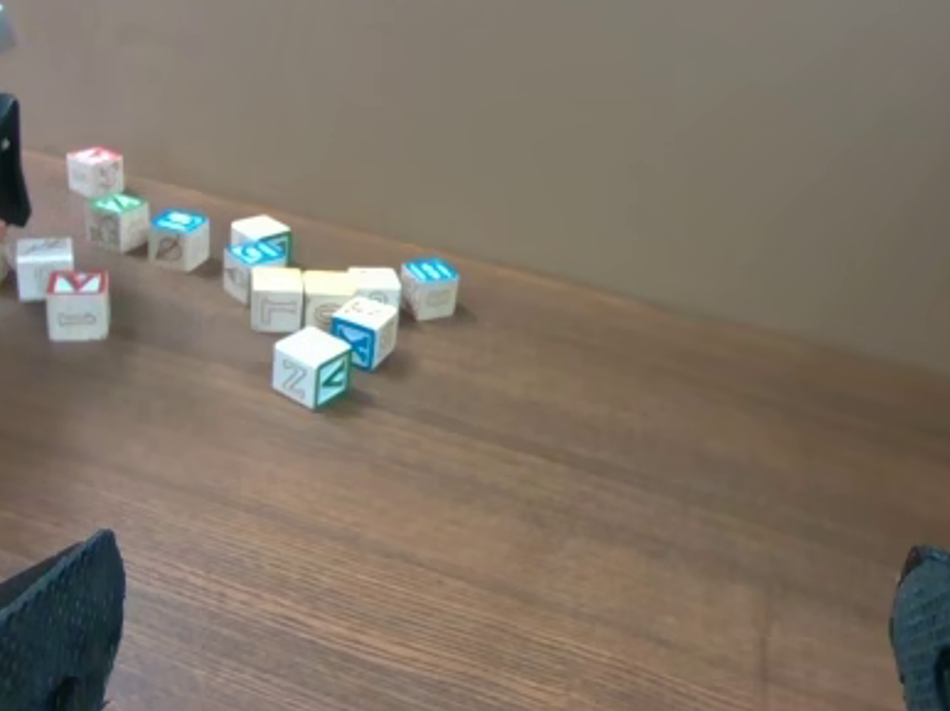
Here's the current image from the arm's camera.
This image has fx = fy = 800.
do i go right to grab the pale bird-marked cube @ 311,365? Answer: No.
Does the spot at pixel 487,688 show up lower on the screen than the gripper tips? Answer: Yes.
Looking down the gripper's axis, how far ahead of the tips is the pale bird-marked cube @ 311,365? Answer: Around 293 mm to go.
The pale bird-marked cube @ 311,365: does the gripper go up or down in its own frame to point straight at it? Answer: Go down.
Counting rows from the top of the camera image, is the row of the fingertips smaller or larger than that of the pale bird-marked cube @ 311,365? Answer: The row number is larger for the fingertips.
